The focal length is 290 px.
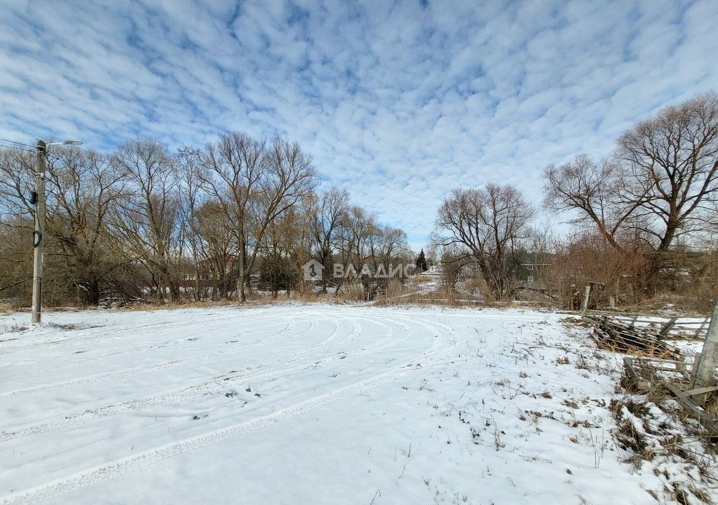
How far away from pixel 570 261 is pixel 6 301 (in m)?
29.6

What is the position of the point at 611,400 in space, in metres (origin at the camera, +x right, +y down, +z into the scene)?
(3.24, 1.90, 3.66)

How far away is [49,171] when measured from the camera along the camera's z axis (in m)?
17.0

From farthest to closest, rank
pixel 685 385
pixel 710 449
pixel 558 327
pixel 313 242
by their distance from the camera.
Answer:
pixel 313 242 > pixel 558 327 > pixel 685 385 > pixel 710 449

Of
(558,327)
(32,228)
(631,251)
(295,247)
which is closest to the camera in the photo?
(558,327)

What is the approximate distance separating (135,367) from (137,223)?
18.8 m

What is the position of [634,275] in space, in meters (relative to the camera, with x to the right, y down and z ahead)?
(12.36, 1.05, 12.85)

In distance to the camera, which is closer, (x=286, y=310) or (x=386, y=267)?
(x=286, y=310)

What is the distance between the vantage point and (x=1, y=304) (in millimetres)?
13828

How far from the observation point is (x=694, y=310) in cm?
1039

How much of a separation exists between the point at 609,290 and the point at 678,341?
6.55 m

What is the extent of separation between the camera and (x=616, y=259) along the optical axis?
1260cm

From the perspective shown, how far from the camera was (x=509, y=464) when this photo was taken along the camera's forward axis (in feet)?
8.52

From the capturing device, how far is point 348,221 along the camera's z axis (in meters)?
37.3

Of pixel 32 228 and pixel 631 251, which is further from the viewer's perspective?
pixel 32 228

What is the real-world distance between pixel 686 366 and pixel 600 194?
735 inches

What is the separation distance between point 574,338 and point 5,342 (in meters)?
13.9

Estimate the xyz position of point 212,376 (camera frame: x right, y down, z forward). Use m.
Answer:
(-2.37, 2.00, 4.63)

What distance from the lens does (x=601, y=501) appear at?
219 cm

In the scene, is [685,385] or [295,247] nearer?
[685,385]

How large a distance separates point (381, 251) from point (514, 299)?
28.0 m

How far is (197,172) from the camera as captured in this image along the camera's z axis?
66.3 feet

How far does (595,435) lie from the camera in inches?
120
